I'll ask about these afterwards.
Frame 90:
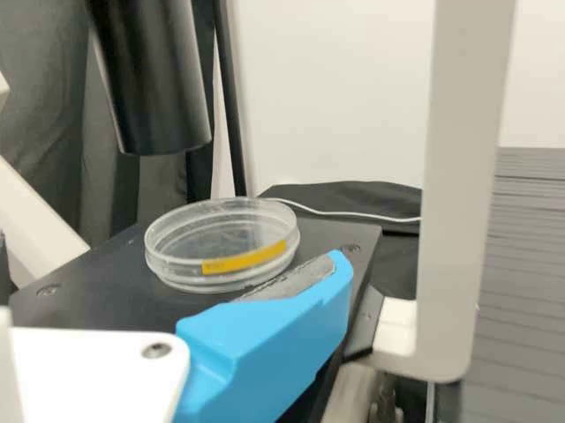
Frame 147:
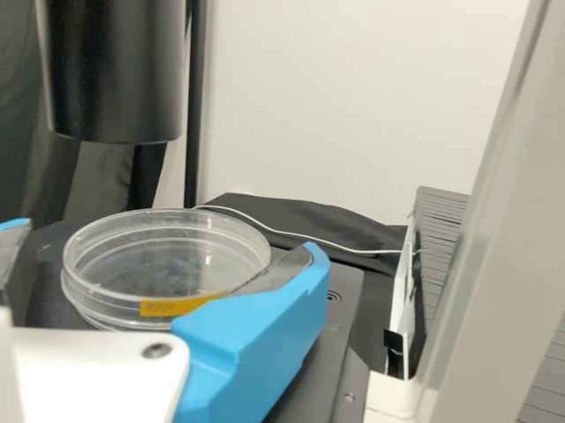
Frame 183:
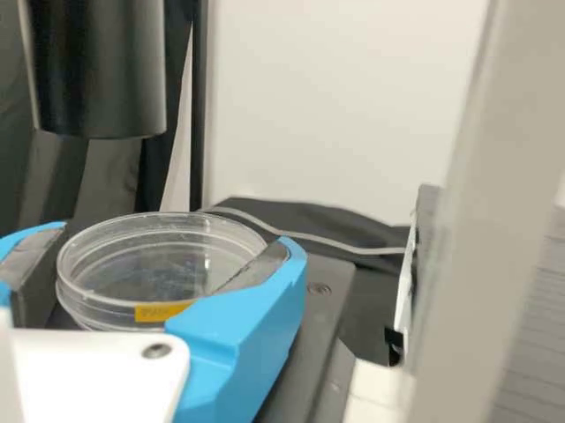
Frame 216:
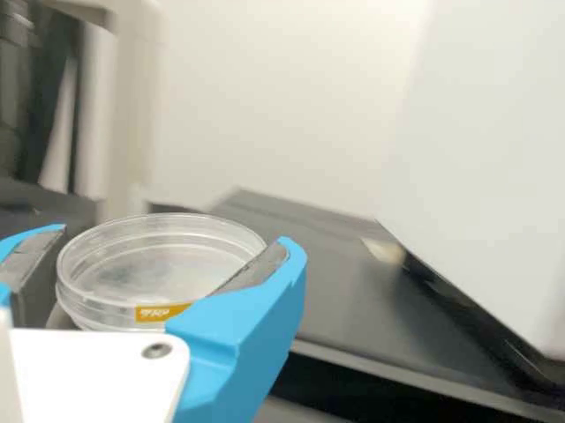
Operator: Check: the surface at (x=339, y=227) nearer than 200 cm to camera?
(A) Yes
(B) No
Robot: A
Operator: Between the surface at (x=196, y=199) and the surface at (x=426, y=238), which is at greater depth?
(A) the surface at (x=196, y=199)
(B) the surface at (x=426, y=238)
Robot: A
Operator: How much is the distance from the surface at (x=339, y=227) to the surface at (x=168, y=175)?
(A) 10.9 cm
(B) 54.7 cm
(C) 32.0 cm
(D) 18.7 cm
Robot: B
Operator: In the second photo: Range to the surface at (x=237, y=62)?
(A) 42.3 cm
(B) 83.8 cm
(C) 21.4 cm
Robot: B
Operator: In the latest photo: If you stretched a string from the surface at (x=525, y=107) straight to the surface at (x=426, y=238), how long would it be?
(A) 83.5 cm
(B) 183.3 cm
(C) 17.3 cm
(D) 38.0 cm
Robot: C
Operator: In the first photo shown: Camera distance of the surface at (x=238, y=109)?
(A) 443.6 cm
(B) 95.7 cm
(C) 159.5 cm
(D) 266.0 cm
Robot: B
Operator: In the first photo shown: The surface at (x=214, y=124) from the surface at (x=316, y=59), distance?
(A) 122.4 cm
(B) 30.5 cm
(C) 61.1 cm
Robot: B
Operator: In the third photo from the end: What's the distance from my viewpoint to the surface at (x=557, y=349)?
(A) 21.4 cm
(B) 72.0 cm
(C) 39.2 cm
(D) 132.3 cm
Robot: A
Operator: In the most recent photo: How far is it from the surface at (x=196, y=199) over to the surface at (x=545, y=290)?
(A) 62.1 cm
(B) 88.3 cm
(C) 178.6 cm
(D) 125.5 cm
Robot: B
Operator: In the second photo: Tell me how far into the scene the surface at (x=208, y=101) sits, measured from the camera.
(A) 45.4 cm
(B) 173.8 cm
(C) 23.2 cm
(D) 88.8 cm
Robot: D
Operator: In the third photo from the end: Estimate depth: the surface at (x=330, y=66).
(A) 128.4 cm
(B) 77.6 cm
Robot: B
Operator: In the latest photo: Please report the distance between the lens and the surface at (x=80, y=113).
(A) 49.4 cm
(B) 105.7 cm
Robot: B
